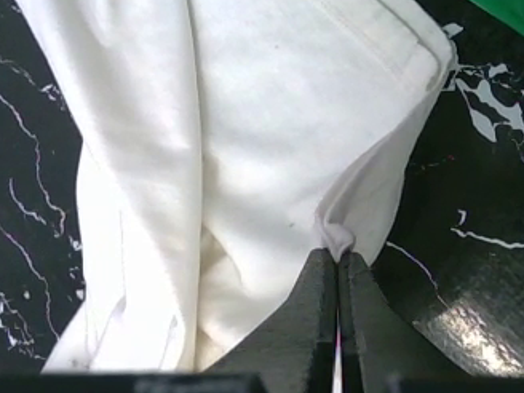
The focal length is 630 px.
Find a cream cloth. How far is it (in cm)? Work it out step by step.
Location: (248, 75)
Endpoints: (65, 100), (432, 21)
Size in pixels = sqrt((432 - 65)^2 + (100 - 21)^2) = 375 px
Real size ≈ 17.8 cm
Distance = focal length * real size / size in pixels = 630 * 17.8 / 375 = 29.9 cm
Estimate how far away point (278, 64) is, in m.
0.296
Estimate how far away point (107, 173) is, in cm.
28.9
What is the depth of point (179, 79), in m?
0.305
